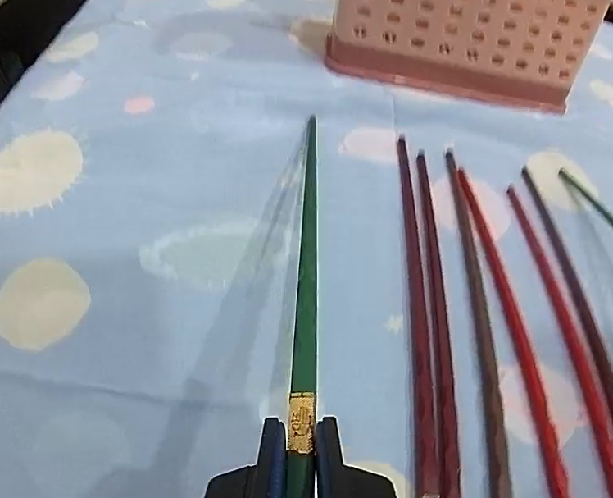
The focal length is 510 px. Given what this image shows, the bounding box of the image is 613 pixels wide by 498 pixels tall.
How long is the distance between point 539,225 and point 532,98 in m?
0.126

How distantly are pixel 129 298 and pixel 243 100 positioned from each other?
152 mm

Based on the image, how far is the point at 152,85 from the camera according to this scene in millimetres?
306

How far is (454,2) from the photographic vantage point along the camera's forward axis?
283 mm

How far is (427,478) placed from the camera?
0.554ft

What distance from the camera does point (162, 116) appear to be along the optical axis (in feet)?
0.939

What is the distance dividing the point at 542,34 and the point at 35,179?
32.9 cm

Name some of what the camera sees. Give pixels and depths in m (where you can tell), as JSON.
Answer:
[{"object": "blue cloth", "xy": [102, 359], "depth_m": 0.188}, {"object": "green chopstick", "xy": [305, 277]}, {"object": "pink perforated holder", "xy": [463, 6], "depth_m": 0.285}]

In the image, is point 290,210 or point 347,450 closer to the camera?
point 347,450

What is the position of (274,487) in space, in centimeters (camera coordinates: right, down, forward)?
(-0.6, 4.3, 8.5)

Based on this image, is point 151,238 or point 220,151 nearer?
point 151,238

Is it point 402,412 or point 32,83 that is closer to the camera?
point 402,412

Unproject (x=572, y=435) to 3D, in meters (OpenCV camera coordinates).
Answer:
(0.116, 0.078, 0.186)

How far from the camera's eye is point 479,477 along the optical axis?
0.567 ft

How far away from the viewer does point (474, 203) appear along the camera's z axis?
26.3cm

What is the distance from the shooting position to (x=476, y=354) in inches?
8.17

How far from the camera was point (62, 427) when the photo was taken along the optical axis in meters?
0.168

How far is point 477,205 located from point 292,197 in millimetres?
99
